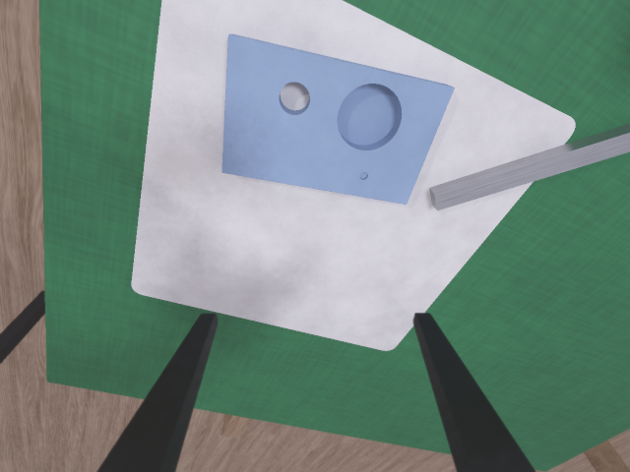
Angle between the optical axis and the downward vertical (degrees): 34
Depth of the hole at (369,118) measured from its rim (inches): 0.5
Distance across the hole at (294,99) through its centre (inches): 0.8
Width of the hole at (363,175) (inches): 0.3
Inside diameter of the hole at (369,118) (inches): 1.8
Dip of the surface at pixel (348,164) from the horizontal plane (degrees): 0
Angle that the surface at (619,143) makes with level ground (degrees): 0
